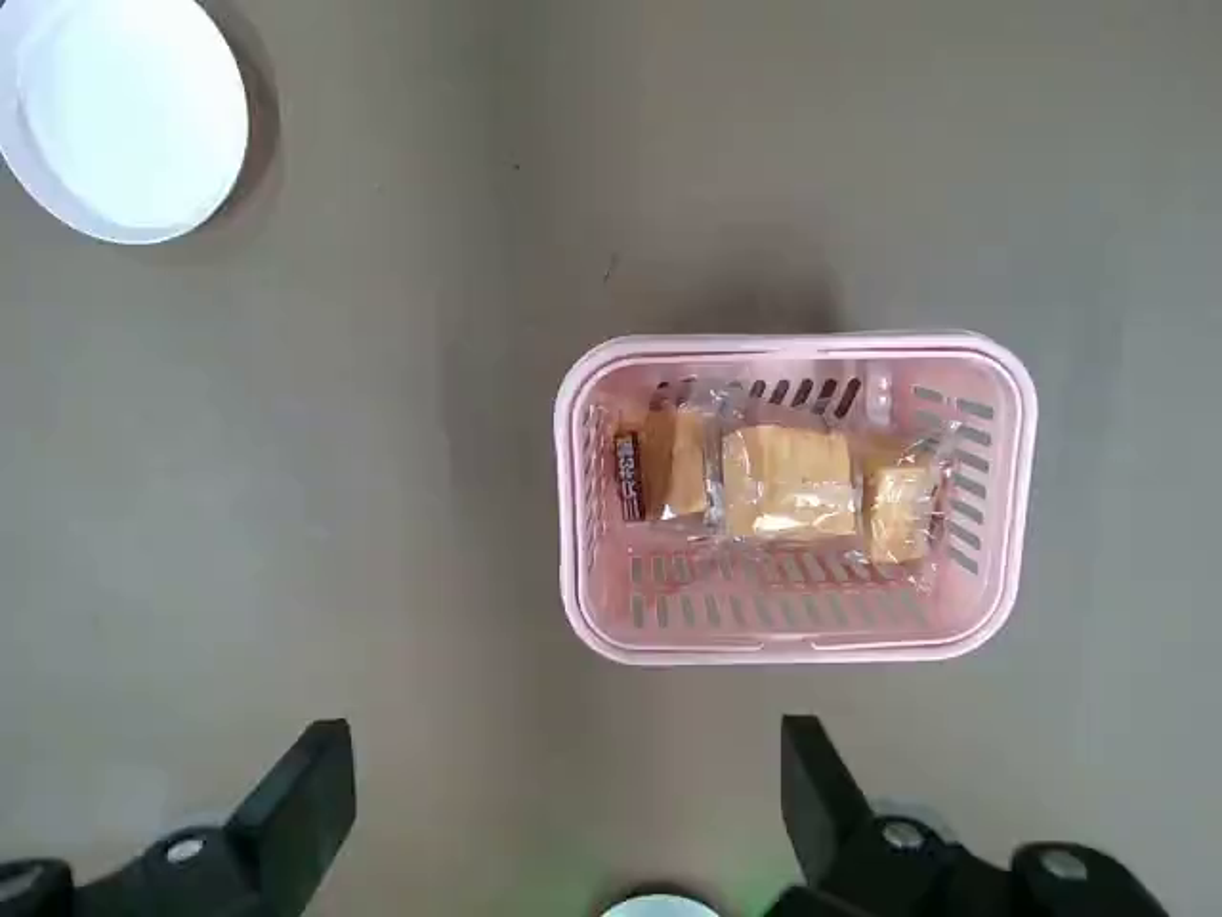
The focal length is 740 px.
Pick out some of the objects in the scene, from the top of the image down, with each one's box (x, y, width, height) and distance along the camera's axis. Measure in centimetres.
white round object: [0, 0, 248, 245]; 52.9 cm
pink plastic basket: [554, 332, 483, 333]; 51.4 cm
wrapped bread: [638, 405, 68, 117]; 50.0 cm
wrapped bread: [722, 424, 139, 117]; 46.1 cm
wrapped bread: [865, 441, 76, 123]; 47.8 cm

